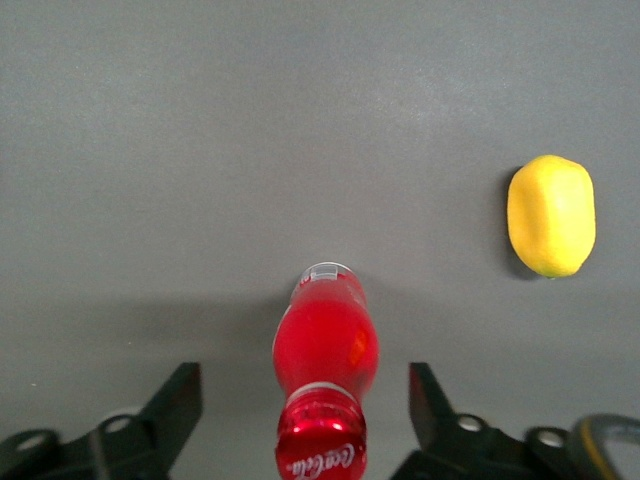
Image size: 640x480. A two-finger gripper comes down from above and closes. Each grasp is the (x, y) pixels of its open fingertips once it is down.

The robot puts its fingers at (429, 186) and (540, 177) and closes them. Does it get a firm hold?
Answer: No

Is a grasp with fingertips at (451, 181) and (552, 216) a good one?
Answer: No

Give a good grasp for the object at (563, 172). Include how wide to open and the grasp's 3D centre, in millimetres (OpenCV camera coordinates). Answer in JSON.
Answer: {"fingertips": [[483, 200], [599, 200]], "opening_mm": 85, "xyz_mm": [156, -29, 275]}

